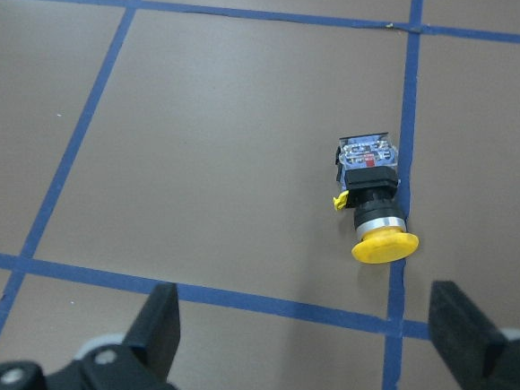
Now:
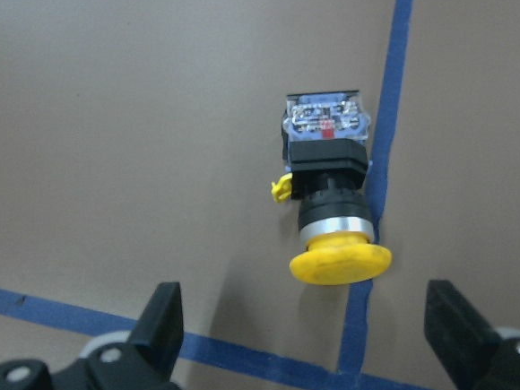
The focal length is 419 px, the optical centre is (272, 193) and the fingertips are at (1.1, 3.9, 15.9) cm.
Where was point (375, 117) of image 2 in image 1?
[398, 146]
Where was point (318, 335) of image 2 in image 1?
[372, 296]
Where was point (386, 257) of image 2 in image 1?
[416, 241]
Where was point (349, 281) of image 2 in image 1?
[391, 259]
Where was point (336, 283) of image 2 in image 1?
[382, 262]
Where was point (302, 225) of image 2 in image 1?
[358, 224]
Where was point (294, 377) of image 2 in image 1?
[359, 324]
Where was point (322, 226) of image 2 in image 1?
[372, 224]
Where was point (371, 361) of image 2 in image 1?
[409, 311]
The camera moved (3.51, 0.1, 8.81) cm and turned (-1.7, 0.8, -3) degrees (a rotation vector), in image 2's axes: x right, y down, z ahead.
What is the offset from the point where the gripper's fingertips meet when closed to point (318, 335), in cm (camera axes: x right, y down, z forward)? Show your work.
Same point in image 1: (372, 296)
Lens distortion: small
With the camera's turn undone = (372, 296) rotated by (1.7, -0.8, 3) degrees = (360, 287)
Disparity in y = 287 − 335 = -48 px
Pixels from centre = 287 − 193 = 94 px
Depth = (focal length × move down − pixels from centre × move ahead) / disparity = (419 × 0.1 − 94 × 8.81) / (-48) = (41.9 − 828.14) / (-48) = -786.24 / (-48) = 16.4 cm
Right of the camera = (x − centre x) × depth / focal length = (318 − 272) × 16.4 / 419 = 1.8 cm
Down from the camera = (y − centre y) × depth / focal length = (335 − 193) × 16.4 / 419 = 5.6 cm
Offset = (right, down, depth) − fingertips = (1.8, 5.6, 16.4) − (1.1, 3.9, 15.9) = (0.7, 1.7, 0.5) cm
Would the fingertips close on that exact spot? maybe
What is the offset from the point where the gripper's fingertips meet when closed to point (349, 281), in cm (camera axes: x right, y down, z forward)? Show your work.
Same point in image 1: (391, 259)
Lens distortion: small
With the camera's turn undone = (391, 259) rotated by (1.7, -0.8, 3) degrees = (381, 252)
Disparity in x = 381 − 349 = 32 px
Pixels from centre = 381 − 272 = 109 px
Depth = (focal length × move right − pixels from centre × move ahead) / disparity = (419 × 3.51 − 109 × 8.81) / 32 = (1470.69 − 960.29) / 32 = 510.4 / 32 = 15.9 cm
Right of the camera = (x − centre x) × depth / focal length = (349 − 272) × 15.9 / 419 = 2.9 cm
Down from the camera = (y − centre y) × depth / focal length = (281 − 193) × 15.9 / 419 = 3.3 cm
Offset = (right, down, depth) − fingertips = (2.9, 3.3, 15.9) − (1.1, 3.9, 15.9) = (1.8, -0.6, 0.0) cm
Would the fingertips close on that exact spot? yes
